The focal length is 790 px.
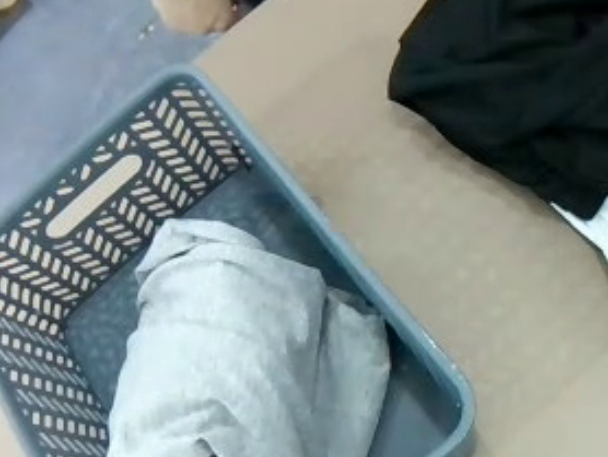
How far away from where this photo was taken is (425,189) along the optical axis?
559 millimetres

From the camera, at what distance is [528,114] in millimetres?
485

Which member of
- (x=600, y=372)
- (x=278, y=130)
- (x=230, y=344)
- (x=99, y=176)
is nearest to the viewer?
(x=230, y=344)

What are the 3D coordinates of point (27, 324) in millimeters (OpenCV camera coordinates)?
(-206, 67, 561)

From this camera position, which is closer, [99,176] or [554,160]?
[554,160]

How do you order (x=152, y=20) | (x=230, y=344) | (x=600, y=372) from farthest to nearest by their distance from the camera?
1. (x=152, y=20)
2. (x=600, y=372)
3. (x=230, y=344)

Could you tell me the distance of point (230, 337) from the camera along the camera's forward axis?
43.8 cm

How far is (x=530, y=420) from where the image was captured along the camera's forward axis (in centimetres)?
47.5

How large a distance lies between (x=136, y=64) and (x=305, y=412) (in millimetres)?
1611

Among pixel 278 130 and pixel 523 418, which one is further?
pixel 278 130

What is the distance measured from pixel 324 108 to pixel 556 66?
7.72 inches

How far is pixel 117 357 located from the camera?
1.908 feet

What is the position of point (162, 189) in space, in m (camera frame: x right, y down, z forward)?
(-0.104, -0.030, 0.579)

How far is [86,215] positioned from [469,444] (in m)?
0.306

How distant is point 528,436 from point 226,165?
0.296 meters

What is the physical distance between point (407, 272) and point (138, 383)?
0.201 m

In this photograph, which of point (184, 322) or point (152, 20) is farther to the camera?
point (152, 20)

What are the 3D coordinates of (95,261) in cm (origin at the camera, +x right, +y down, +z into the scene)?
(-15.9, 2.3, 58.7)

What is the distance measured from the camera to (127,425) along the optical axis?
42.6 cm

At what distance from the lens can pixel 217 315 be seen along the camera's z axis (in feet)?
1.483

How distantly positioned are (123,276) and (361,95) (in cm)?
23.1

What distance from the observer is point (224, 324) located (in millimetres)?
446

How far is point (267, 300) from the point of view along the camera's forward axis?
46.2 cm
